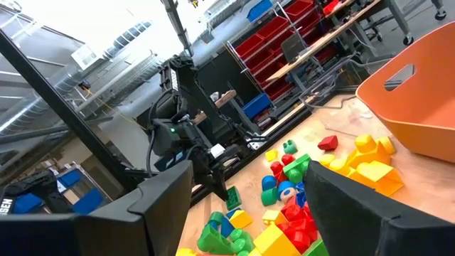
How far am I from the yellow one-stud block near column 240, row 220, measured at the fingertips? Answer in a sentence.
That's about 15.8 inches.

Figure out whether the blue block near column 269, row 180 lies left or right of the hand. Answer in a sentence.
I'm going with right.

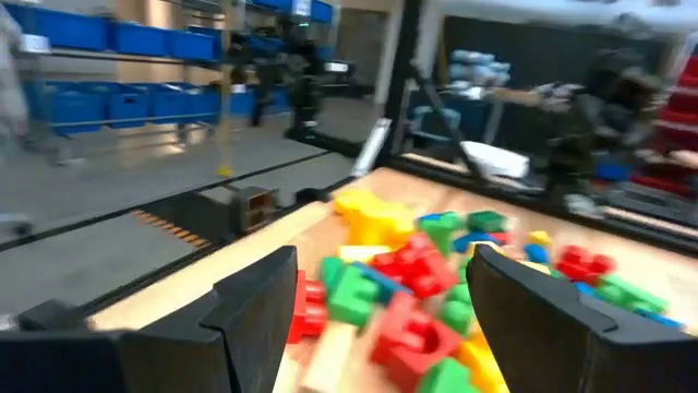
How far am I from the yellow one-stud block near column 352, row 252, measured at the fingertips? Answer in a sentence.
That's about 11.4 inches.

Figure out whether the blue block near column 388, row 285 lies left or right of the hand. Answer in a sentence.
I'm going with right.

